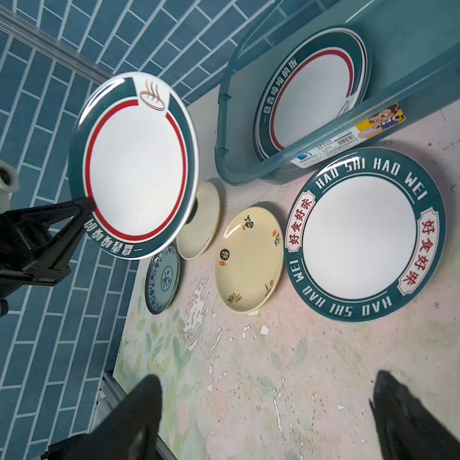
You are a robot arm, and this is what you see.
To group a napkin with the red-and-green banded plate at [133, 152], which side of the photo, right or left, should it be placed on?
A. left B. right
A. left

After spinning the image a half circle, would the plastic bin at [434, 30] lie right or left of centre?
A. right B. left
B. left

